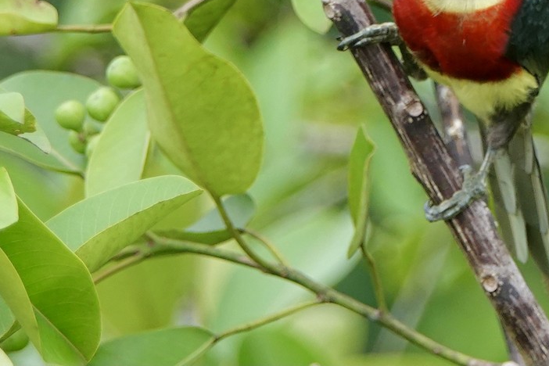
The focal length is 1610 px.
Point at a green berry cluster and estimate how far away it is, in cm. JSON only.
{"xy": [97, 105], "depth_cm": 84.1}
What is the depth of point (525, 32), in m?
0.976
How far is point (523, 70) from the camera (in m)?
0.993
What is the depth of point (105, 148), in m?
0.802
